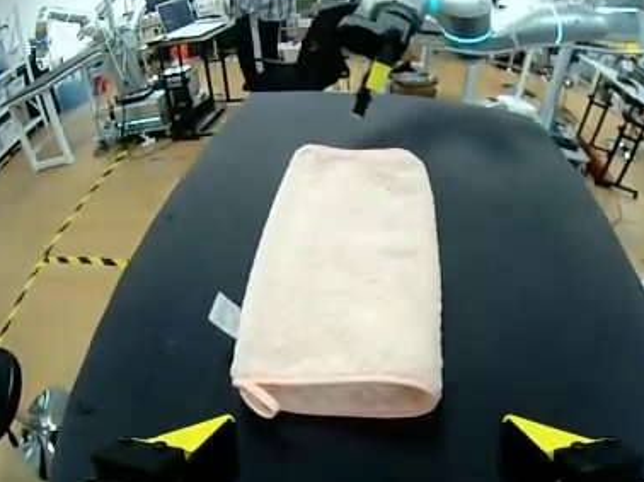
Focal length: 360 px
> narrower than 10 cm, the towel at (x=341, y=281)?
no
